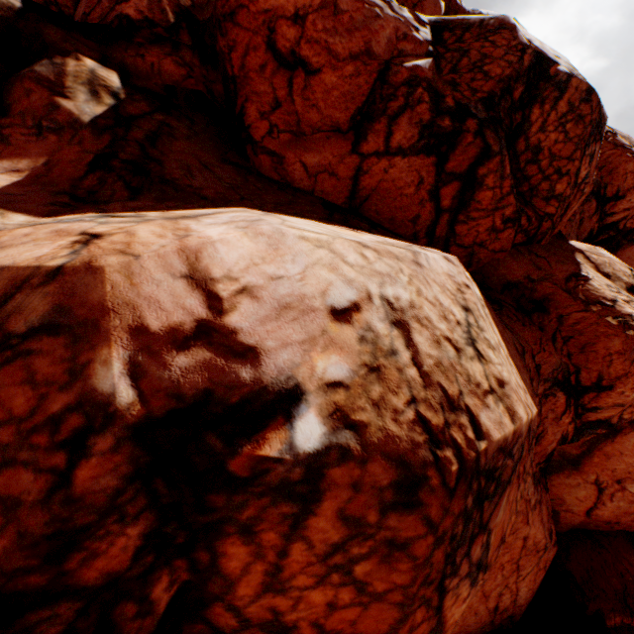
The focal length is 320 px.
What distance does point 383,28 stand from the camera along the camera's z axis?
9.88 meters

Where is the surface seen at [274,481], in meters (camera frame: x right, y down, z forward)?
(-0.42, 1.65, 3.17)

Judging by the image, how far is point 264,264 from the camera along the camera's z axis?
4.46 m

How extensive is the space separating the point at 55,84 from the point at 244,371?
33.6 ft

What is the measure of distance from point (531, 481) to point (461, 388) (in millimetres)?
9454

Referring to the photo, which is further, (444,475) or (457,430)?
(457,430)

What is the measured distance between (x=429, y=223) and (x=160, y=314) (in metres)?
10.7

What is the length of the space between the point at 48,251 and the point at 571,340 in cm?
1551

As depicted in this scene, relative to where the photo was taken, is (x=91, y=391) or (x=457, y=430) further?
(x=457, y=430)

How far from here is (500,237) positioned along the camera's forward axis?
12391mm

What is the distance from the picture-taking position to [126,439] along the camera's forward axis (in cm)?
278

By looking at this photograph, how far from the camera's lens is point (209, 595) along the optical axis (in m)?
3.65

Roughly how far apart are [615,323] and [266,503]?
14457mm

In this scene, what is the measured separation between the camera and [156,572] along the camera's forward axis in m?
3.33

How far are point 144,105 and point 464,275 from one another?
1054cm

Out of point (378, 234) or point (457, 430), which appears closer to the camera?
point (457, 430)

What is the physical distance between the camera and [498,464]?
4645 mm

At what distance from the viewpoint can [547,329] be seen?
12.4m

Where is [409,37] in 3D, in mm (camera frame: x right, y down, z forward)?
(2984, -9014, 10211)

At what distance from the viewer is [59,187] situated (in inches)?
278

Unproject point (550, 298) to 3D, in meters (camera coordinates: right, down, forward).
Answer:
(9.22, -0.72, 12.53)

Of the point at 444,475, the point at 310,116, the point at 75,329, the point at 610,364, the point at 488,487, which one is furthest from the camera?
the point at 610,364

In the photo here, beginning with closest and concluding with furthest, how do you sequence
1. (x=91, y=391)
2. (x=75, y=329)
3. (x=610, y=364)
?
(x=91, y=391)
(x=75, y=329)
(x=610, y=364)
